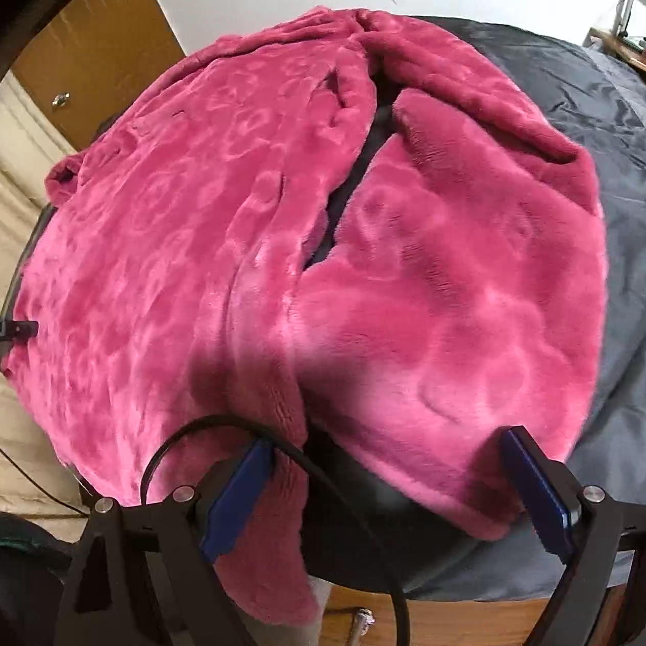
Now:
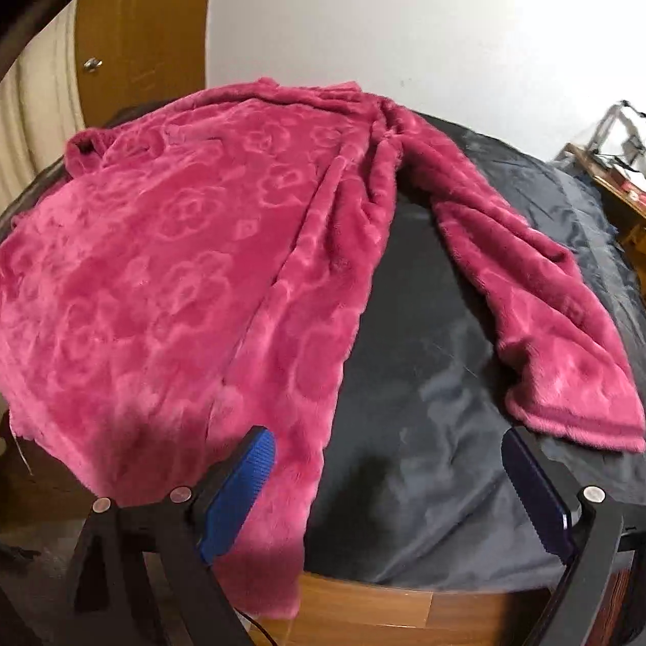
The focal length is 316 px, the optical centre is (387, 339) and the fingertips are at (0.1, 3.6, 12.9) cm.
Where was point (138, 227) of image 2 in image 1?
[113, 232]
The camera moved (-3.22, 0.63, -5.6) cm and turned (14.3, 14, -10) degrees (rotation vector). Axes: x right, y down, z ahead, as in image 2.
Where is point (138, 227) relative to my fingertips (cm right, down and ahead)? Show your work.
In image 1: (113, 232)
Lens distortion: too large to triangulate
Estimated depth ≈ 19.2 cm
Right of the camera ≈ -21.0 cm
Down from the camera ≈ -9.4 cm
From the fingertips = (right, down, depth) - fingertips = (-21.0, -9.4, 19.2) - (0.1, 3.6, 12.9) = (-21.1, -13.0, 6.3) cm
Between the fingers? no
